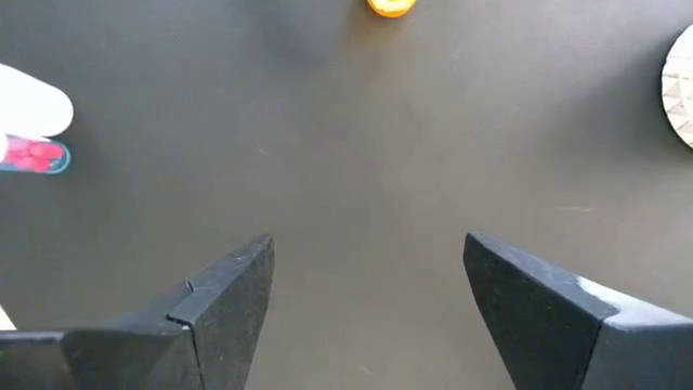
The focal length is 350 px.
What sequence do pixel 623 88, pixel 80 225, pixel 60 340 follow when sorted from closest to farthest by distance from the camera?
pixel 60 340
pixel 80 225
pixel 623 88

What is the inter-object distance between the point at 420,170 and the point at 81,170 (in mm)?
233

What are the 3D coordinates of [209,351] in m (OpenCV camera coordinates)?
(-0.025, 0.028, 0.063)

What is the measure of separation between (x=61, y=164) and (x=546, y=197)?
0.34 meters

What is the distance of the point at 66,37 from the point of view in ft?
0.76

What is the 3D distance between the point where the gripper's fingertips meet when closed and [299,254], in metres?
0.15

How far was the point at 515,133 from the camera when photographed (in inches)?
10.76

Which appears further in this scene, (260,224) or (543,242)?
(543,242)

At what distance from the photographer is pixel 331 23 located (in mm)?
256

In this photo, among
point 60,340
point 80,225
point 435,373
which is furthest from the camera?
point 435,373

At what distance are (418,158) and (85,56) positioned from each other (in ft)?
0.79

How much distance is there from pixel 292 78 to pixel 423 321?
20.1 cm

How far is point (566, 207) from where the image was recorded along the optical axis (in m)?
0.28

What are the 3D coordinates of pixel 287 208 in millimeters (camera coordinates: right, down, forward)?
(-41, 9, 249)

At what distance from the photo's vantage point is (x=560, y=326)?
2.75 inches

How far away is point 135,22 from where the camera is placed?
23.8cm

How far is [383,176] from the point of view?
0.850ft

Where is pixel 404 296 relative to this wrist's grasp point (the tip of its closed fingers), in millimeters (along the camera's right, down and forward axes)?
(32, 56, 150)

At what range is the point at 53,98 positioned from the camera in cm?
21.8

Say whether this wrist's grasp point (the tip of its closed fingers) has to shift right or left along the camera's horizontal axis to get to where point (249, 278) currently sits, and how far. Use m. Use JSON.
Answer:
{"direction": "left", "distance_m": 0.033}

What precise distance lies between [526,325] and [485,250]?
22 mm

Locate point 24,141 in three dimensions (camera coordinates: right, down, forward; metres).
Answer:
(-0.179, -0.030, 0.194)

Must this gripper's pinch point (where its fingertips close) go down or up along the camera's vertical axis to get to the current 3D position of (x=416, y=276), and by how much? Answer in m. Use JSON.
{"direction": "down", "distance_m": 0.042}

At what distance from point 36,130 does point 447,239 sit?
0.28 metres

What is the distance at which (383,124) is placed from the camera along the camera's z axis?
10.22 inches

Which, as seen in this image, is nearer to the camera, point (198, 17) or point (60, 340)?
point (60, 340)

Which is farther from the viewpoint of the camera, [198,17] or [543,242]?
[543,242]
